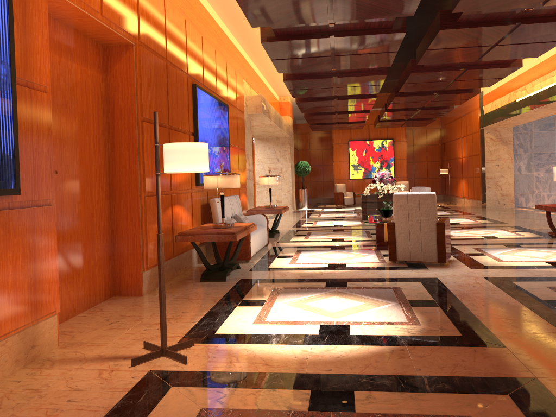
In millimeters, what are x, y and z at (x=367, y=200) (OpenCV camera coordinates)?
(2489, 302, 13409)

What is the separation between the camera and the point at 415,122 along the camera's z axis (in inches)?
739

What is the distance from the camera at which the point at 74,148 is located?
4.43 metres

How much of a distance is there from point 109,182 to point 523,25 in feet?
19.8

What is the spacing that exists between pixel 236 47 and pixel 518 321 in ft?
26.1

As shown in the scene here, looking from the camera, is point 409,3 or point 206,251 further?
point 206,251

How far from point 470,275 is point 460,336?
2.29 m

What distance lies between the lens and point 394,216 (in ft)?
20.9

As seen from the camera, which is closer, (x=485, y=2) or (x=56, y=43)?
(x=56, y=43)

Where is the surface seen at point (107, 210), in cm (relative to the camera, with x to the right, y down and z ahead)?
(-178, 22, 502)

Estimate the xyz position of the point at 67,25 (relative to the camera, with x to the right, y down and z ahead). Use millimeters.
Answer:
(-1916, -1484, 4369)

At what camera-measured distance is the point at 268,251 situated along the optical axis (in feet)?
26.4

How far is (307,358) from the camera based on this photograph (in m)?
3.14

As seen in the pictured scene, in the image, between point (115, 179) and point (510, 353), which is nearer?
point (510, 353)

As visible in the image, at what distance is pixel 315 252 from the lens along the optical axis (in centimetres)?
775

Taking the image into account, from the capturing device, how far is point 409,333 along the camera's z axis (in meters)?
3.58

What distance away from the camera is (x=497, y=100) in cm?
1490

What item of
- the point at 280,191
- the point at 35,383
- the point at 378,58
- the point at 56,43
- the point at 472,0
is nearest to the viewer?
the point at 35,383

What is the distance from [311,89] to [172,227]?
644 centimetres

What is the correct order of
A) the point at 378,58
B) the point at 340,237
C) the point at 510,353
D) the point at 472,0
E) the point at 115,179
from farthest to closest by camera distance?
1. the point at 340,237
2. the point at 378,58
3. the point at 472,0
4. the point at 115,179
5. the point at 510,353

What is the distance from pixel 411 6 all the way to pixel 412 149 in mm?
18038

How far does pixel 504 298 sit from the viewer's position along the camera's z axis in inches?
177

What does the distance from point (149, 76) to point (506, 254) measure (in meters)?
5.46
